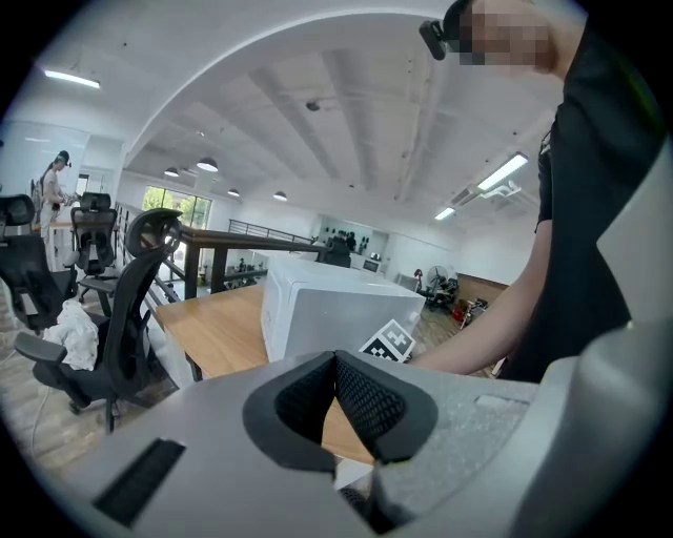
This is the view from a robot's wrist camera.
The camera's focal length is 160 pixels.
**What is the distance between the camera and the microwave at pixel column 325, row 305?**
about 301 millimeters

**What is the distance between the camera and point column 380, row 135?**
about 2678 millimeters

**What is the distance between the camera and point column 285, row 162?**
about 4586 millimeters

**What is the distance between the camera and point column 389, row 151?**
about 3116 millimeters

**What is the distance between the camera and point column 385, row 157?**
about 3366 millimeters

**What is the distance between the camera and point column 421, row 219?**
about 4924 millimeters

